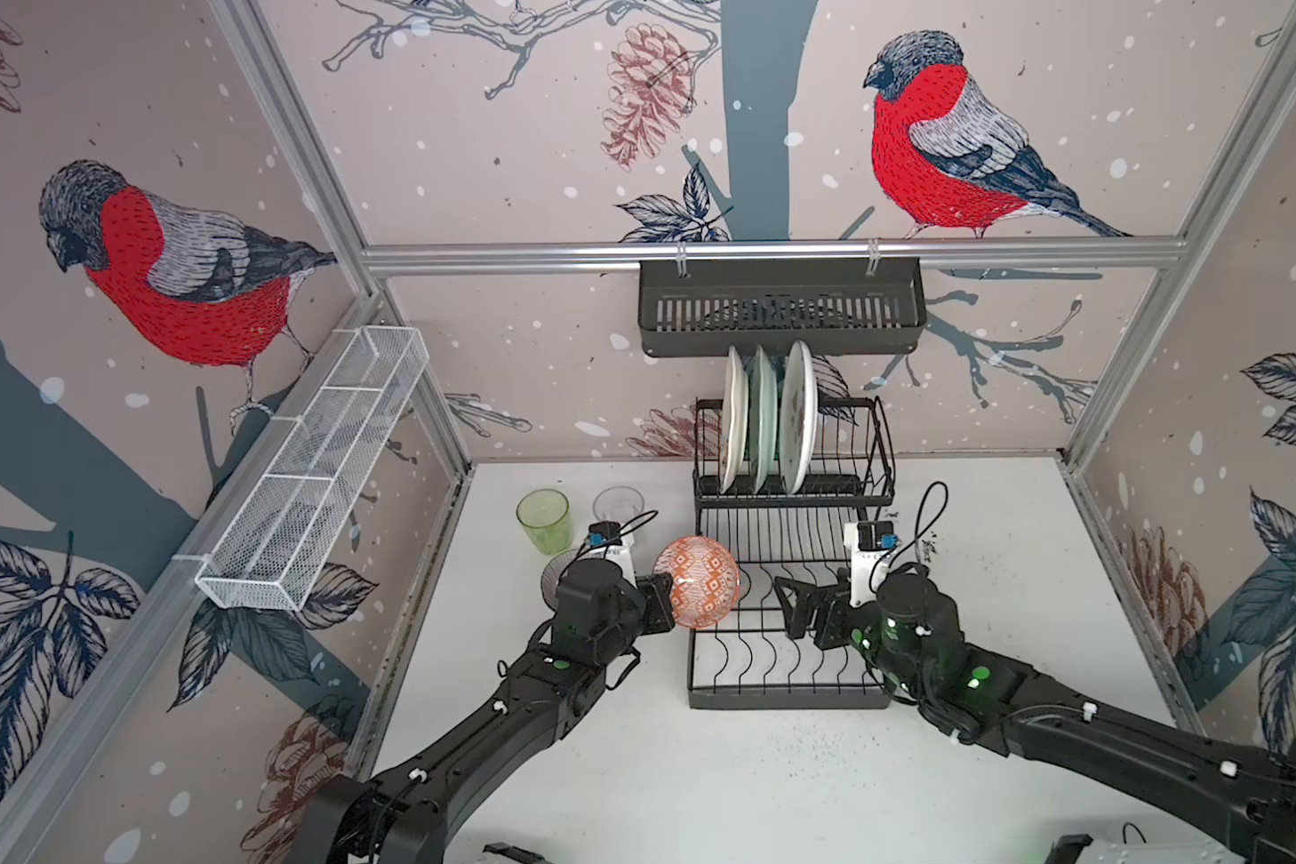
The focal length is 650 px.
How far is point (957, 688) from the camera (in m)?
0.59
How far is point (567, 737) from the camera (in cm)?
62.5
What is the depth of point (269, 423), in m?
0.78
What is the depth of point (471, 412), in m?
1.19
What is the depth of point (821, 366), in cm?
113.7
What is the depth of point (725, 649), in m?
0.95
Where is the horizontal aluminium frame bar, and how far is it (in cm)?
(376, 256), 94.4 cm
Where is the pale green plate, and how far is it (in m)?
(763, 397), 0.779 m
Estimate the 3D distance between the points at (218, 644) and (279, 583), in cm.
16.2
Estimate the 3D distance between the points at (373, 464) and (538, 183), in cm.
44.5
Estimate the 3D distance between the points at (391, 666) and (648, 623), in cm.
51.5
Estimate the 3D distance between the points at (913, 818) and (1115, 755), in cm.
41.3
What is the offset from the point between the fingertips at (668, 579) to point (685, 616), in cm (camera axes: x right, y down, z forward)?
2.6, 4.6, -2.8
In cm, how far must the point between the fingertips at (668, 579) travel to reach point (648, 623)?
10.5
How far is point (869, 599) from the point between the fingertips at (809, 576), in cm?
10.6
